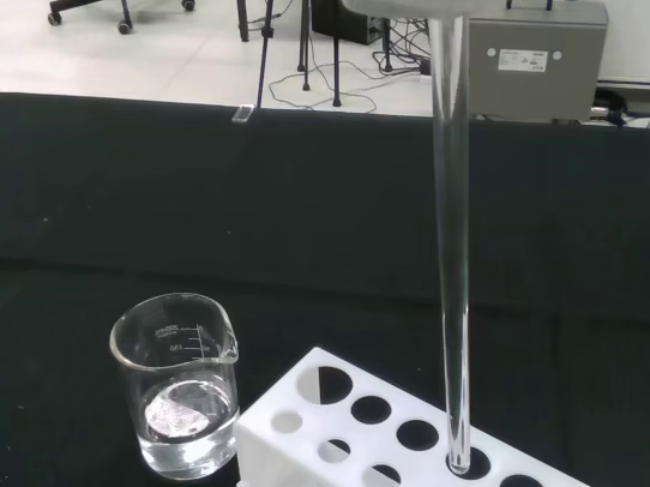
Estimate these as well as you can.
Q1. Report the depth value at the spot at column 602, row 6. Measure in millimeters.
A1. 2302 mm.

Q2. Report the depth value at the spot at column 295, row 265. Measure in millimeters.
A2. 633 mm.

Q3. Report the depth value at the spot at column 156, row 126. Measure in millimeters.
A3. 862 mm.

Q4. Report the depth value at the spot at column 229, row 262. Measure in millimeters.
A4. 640 mm.

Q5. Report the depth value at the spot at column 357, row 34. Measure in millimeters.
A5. 3197 mm.

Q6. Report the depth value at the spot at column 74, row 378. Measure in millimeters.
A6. 530 mm.

